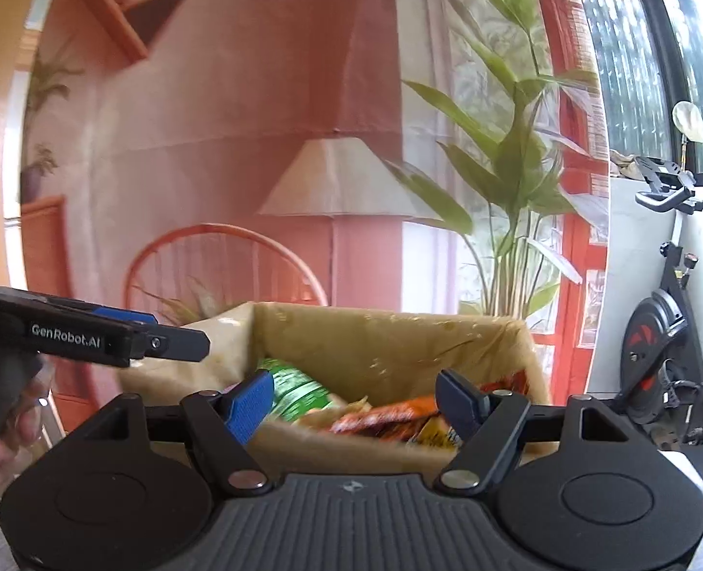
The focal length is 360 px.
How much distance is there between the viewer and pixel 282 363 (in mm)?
361

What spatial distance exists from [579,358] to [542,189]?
0.318m

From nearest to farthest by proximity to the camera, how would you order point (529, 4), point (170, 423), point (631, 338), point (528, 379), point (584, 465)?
point (584, 465) < point (170, 423) < point (528, 379) < point (529, 4) < point (631, 338)

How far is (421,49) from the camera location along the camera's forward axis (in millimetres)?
481

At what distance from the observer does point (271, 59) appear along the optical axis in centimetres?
49.3

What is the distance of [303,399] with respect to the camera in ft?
0.982

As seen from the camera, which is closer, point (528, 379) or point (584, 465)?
point (584, 465)

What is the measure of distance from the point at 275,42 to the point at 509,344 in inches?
21.65

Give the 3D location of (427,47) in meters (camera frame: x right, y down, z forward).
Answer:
(0.122, -0.377, 0.480)

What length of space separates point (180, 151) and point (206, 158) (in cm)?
5.3

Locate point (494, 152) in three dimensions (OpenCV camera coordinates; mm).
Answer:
(224, -208, 512)

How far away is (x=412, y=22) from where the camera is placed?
47.1 centimetres

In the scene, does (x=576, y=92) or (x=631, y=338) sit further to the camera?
(x=631, y=338)

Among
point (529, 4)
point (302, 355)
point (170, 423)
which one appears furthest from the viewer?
point (529, 4)

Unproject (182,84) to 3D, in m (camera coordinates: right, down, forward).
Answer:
(-0.287, -0.343, 0.503)

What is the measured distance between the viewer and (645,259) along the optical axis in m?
1.193

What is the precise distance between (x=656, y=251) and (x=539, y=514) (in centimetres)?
172.0

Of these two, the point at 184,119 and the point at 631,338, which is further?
the point at 631,338

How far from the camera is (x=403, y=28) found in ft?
1.557

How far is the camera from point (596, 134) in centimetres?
49.0

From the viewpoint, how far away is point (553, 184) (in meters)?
0.512

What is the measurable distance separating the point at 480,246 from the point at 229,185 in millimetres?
406

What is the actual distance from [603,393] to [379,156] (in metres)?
1.511
